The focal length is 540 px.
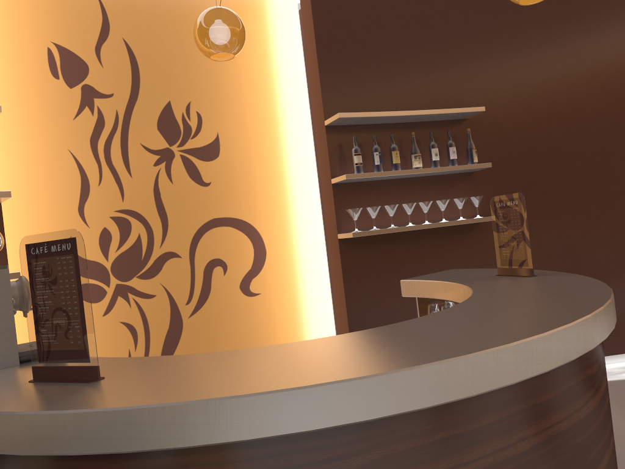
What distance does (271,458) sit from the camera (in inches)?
47.5

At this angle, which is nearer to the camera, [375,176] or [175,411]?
[175,411]

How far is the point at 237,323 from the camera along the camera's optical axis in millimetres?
4472

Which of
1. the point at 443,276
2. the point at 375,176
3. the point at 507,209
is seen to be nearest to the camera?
the point at 507,209

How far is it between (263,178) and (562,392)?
3472 mm

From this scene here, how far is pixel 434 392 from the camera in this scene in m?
1.23

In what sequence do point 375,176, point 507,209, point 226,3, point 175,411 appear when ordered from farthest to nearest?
point 226,3 → point 375,176 → point 507,209 → point 175,411

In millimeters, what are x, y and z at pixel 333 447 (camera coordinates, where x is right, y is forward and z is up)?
(48, 1223, -481)

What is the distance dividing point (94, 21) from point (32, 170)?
122 cm

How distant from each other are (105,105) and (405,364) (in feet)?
11.6

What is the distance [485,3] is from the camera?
457cm

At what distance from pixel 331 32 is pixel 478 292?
8.77 ft

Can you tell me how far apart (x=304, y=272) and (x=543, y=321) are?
3.35 meters

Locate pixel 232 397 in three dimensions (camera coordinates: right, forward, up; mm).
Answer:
(-170, 1154, -348)

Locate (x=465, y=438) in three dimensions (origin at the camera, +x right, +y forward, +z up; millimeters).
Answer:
(373, 1319, -496)

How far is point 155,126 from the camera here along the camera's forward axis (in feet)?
13.9

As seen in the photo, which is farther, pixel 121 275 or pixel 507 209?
pixel 121 275

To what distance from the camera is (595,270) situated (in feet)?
15.3

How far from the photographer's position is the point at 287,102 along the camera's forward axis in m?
4.84

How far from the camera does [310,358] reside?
1.42 m

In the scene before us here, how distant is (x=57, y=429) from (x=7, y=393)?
33 cm

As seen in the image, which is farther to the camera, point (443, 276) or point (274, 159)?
point (274, 159)

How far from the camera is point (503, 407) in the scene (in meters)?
1.38
